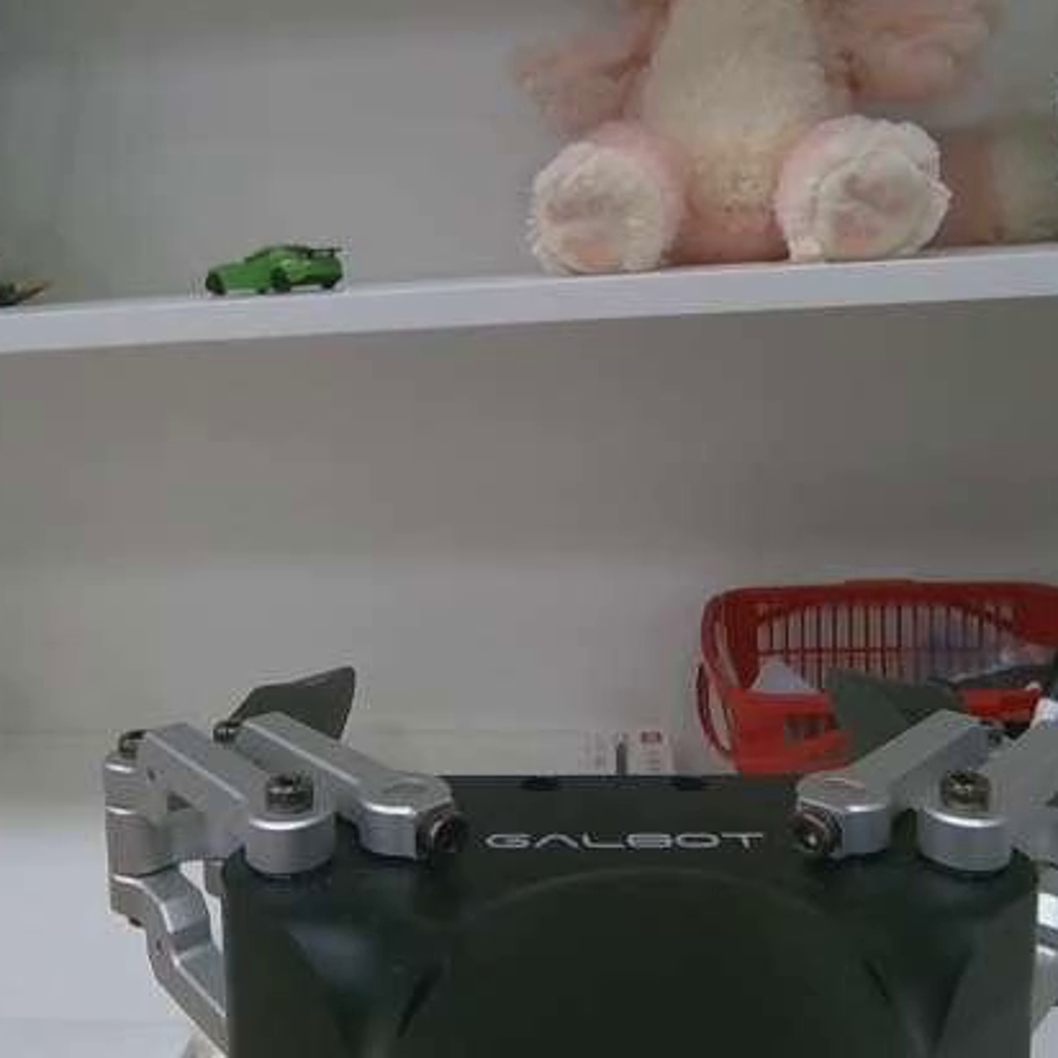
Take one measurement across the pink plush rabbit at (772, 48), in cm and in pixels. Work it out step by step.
True span: about 21.7 cm
Edges: (563, 48), (977, 48)
Span in pixels = 977 - 563 = 414 px
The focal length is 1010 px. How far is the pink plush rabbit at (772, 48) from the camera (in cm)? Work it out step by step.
Distance = focal length * true span / span in pixels = 1010 * 21.7 / 414 = 52.9 cm
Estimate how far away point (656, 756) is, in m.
0.682
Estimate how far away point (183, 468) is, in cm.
75.5
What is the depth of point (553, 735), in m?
0.756
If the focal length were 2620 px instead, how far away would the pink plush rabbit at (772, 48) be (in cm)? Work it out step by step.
Distance = focal length * true span / span in pixels = 2620 * 21.7 / 414 = 137.3 cm
